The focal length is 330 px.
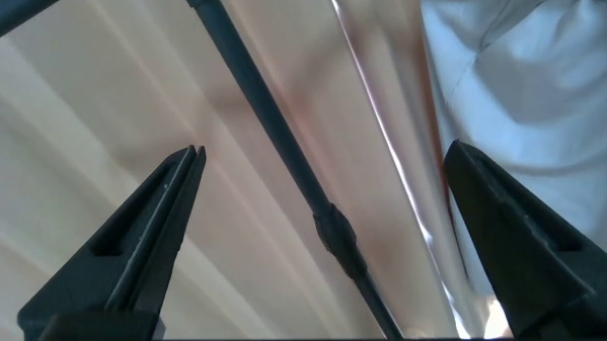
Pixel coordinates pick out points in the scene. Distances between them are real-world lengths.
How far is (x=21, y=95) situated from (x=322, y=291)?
22.35 inches

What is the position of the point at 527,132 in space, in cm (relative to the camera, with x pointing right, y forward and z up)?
(26.9, 39.3, 4.6)

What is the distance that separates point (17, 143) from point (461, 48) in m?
0.568

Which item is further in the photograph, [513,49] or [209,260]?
[209,260]

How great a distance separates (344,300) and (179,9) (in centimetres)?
59.5

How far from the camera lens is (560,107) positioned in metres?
0.339

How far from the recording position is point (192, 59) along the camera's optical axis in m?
0.398

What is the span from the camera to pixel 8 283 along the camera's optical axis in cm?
51.4

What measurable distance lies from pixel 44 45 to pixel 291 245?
438 mm

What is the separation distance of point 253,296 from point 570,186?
0.520m

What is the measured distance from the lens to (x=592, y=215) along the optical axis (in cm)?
37.9

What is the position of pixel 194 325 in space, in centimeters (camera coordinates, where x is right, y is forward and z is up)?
(-21.5, 64.2, -30.6)

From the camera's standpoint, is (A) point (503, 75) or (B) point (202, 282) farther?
(B) point (202, 282)

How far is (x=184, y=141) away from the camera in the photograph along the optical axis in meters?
0.440

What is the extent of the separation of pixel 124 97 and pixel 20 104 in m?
0.112

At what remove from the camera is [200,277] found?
0.571 metres

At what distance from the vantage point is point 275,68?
402 millimetres

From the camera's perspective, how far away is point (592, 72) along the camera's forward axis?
11.55 inches

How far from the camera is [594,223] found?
381mm

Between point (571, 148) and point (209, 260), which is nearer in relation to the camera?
point (571, 148)

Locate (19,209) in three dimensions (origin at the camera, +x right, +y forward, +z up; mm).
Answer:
(-401, 455, -56)
